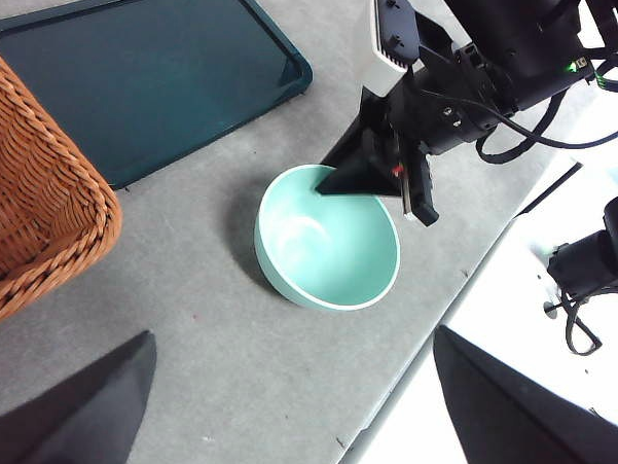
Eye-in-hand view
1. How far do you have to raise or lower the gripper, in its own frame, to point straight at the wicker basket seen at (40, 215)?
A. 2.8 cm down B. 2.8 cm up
A.
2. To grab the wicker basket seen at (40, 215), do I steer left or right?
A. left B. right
A.
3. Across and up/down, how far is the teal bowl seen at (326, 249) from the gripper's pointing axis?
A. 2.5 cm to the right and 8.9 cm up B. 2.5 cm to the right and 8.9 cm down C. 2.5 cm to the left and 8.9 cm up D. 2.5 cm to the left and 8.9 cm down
B.
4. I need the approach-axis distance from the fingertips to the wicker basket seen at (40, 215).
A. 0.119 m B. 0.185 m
B.
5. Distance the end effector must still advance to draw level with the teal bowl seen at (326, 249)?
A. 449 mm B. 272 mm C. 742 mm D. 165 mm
B.
